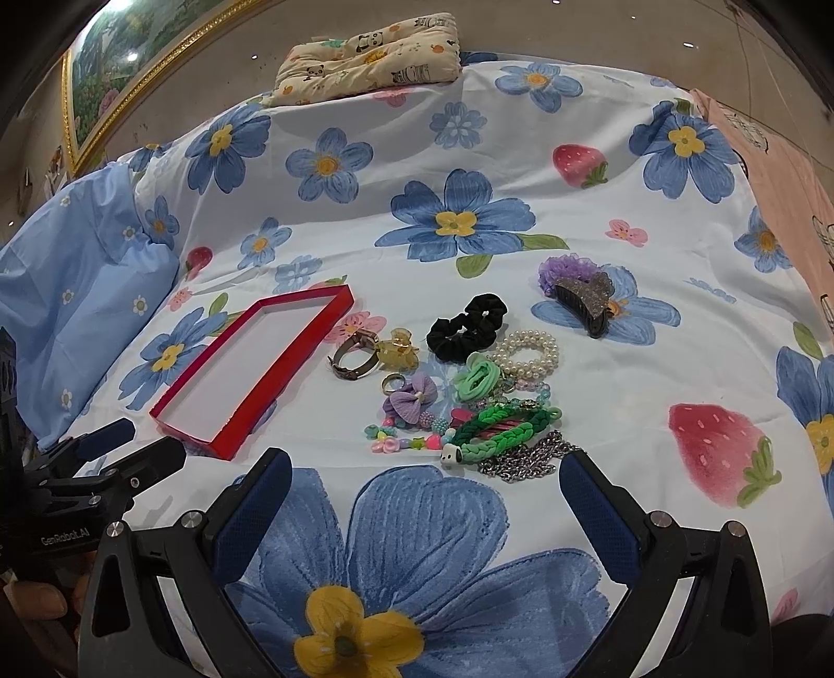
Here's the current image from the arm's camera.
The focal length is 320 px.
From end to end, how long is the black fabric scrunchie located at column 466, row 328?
8.8 centimetres.
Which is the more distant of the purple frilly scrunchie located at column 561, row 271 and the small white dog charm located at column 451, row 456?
The purple frilly scrunchie.
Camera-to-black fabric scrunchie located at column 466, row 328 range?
Maybe 32.3 centimetres.
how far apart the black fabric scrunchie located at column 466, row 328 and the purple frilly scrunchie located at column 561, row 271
Close to 14.5 centimetres.
